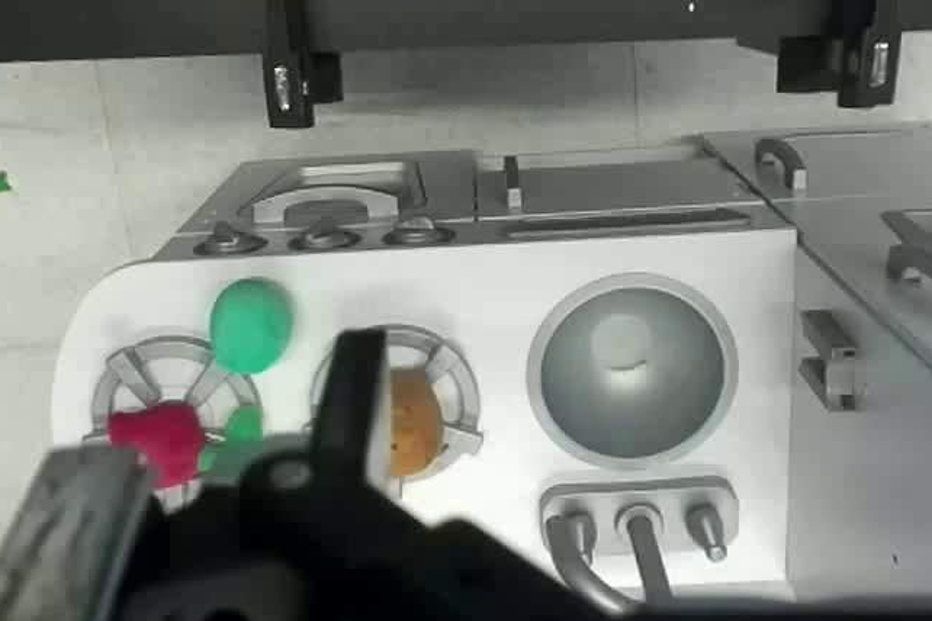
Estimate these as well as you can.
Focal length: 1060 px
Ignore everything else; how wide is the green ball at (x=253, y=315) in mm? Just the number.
59
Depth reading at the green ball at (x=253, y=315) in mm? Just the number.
763
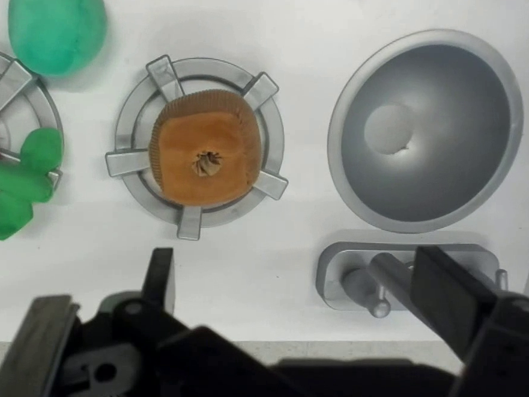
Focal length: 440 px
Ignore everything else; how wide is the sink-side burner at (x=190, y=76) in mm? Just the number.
132
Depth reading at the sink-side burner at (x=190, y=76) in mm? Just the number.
333
